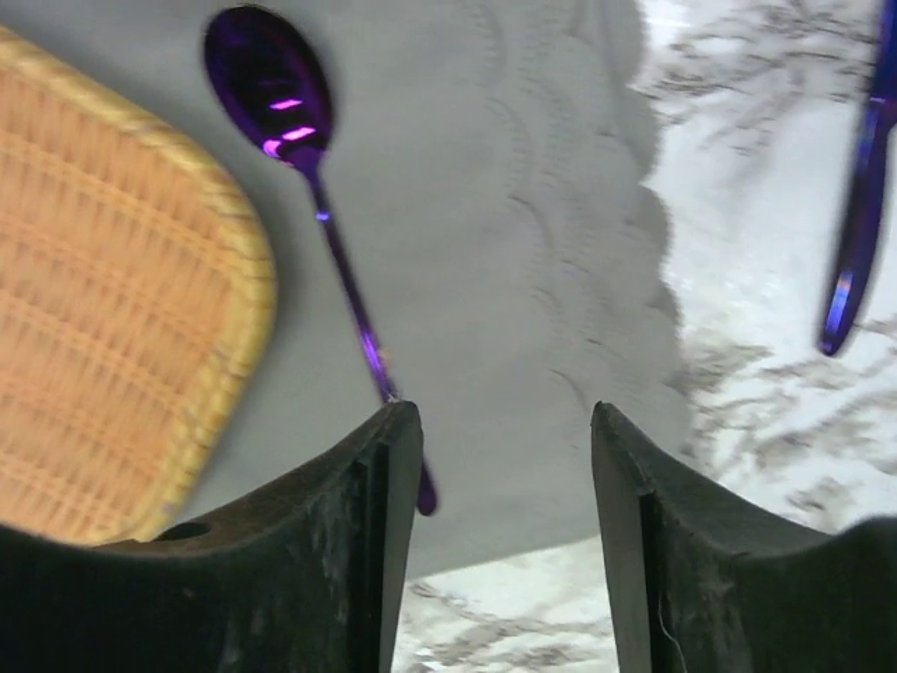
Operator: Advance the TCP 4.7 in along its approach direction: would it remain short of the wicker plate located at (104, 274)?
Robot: no
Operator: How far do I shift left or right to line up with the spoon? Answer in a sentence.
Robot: With respect to the gripper tips, the lateral displacement of the spoon is 3.3 in left.
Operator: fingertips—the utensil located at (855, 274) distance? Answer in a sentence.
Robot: The Euclidean distance from the gripper fingertips to the utensil located at (855, 274) is 7.2 in.
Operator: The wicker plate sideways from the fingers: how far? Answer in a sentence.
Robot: The sideways correction needed to align the end effector with the wicker plate is 6.2 in left.
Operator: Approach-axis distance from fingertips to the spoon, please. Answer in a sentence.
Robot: Measured along the approach axis, the fingertips are short of the spoon by 4.7 in.
